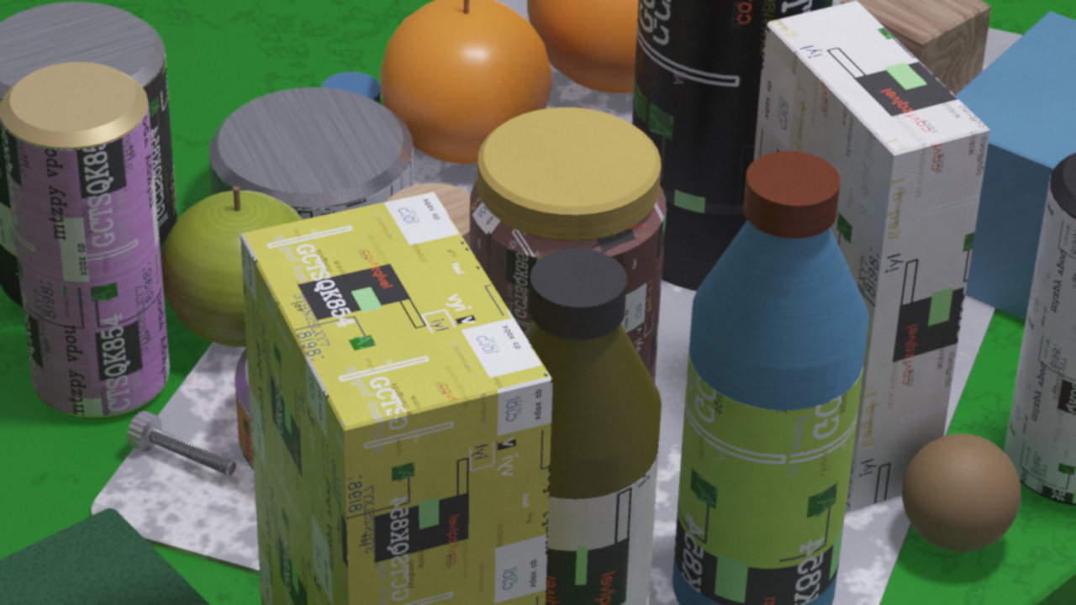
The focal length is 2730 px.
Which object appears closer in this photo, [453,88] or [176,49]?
[453,88]

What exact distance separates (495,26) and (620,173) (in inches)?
8.36

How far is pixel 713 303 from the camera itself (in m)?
0.892

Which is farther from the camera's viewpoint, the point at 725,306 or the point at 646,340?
the point at 646,340

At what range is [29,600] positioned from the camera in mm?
930

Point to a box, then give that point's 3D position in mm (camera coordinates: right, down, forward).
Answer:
(884, 214), at (118, -30, 930)

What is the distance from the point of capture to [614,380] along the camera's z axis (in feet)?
2.810

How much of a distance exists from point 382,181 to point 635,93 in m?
0.111

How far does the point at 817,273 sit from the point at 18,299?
1.211 ft

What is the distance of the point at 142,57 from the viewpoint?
1.049 metres

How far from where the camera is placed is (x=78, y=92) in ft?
3.236

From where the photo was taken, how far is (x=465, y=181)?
1.174 meters

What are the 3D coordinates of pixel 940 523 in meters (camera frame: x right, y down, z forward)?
(0.144, 0.079, 0.975)

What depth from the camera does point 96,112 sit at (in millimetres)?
977

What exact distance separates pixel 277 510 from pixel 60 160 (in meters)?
0.166

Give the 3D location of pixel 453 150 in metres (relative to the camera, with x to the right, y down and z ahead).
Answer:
(-0.036, -0.064, 1.156)

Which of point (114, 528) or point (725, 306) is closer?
point (725, 306)

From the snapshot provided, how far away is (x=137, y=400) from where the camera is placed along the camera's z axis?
41.20 inches

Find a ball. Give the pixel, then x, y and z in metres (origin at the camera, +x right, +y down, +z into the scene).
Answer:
(961, 492), at (0.150, 0.068, 0.970)
